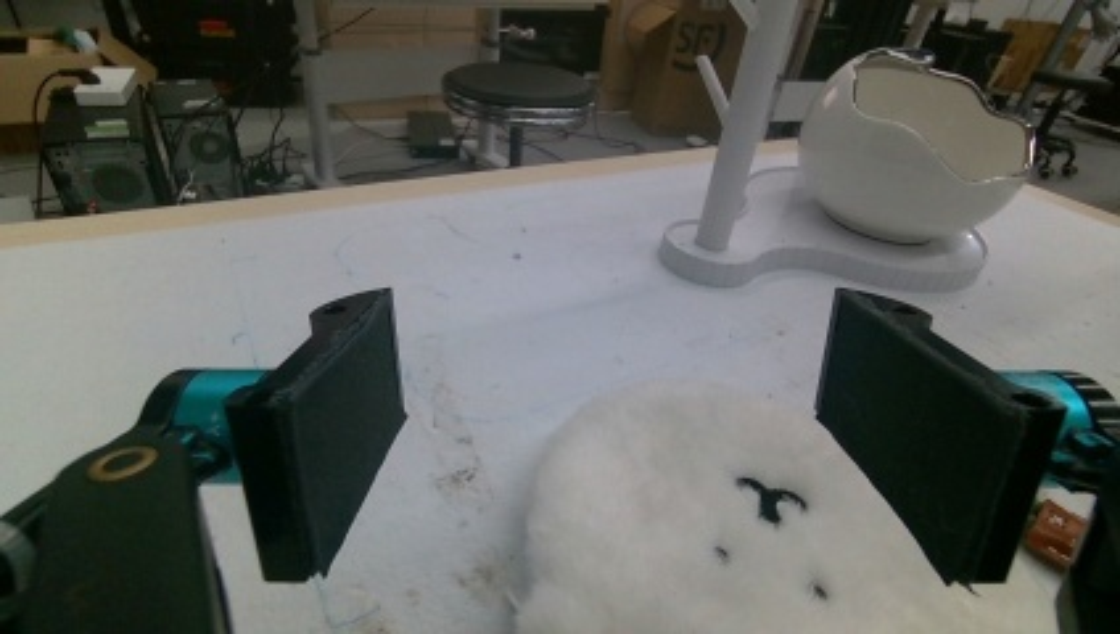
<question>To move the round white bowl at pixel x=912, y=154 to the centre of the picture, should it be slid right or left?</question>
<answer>Left.</answer>
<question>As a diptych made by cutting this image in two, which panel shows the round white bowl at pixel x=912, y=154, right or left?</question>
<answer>Right.</answer>
